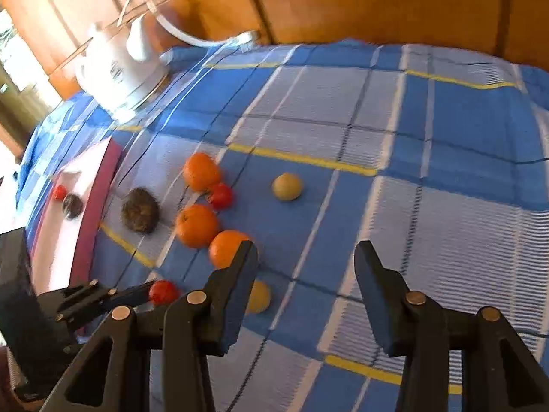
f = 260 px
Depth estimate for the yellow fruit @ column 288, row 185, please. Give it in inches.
Around 8.7 in.
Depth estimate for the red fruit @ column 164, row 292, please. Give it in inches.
Around 7.2 in.
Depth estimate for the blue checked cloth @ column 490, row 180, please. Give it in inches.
Around 7.6 in.
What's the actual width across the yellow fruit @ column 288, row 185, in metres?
roughly 0.026 m
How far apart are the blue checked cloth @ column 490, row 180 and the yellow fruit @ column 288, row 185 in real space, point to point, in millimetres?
Roughly 182 mm.
